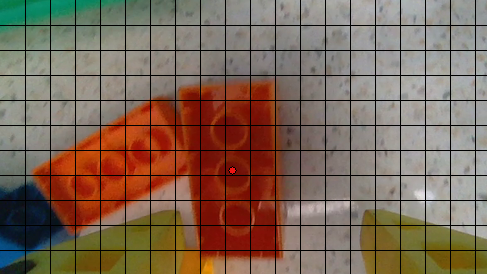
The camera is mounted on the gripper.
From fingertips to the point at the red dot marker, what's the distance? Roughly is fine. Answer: Distance is 3 cm.
